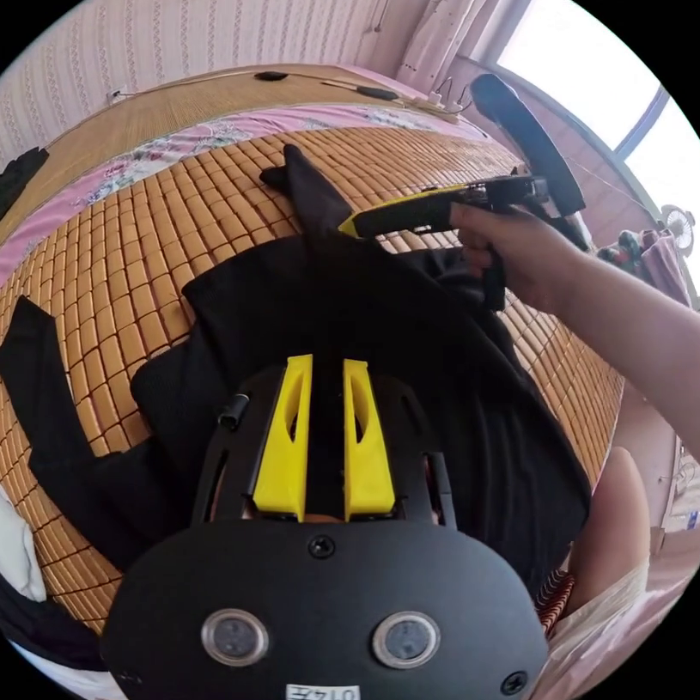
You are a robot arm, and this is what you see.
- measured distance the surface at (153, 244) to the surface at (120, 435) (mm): 251
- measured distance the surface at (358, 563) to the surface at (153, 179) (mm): 578
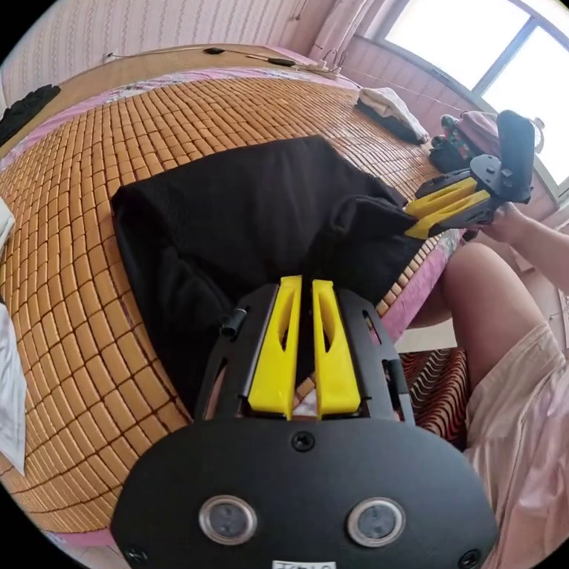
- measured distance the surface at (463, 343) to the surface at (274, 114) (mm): 751
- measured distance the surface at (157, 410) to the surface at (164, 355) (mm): 60
